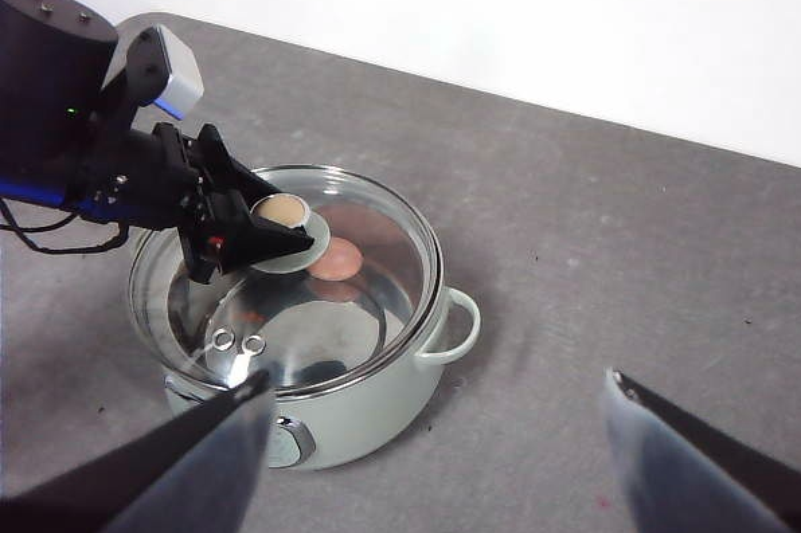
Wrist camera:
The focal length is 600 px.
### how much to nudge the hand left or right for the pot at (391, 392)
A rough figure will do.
Left: 0.04m

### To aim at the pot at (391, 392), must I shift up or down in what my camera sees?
Down

